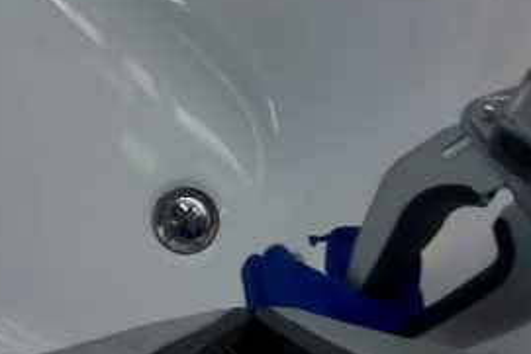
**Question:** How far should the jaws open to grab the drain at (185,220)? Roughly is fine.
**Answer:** roughly 67 millimetres

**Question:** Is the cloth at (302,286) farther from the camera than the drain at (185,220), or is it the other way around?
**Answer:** The drain is farther.

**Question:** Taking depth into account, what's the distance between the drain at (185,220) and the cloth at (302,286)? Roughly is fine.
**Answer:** approx 170 millimetres

